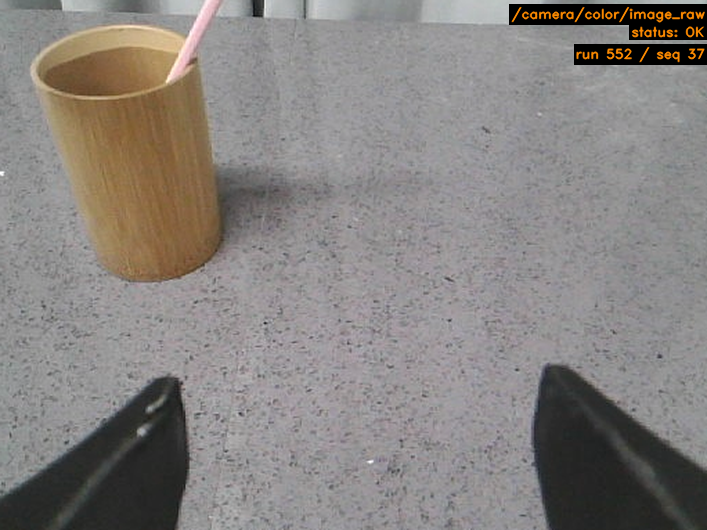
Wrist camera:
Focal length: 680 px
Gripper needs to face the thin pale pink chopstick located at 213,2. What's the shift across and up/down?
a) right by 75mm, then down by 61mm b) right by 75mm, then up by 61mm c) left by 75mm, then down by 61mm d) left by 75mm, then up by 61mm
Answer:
d)
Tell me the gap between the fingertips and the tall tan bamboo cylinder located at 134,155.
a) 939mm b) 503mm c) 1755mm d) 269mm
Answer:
d)
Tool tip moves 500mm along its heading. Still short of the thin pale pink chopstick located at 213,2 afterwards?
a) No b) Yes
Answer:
a)
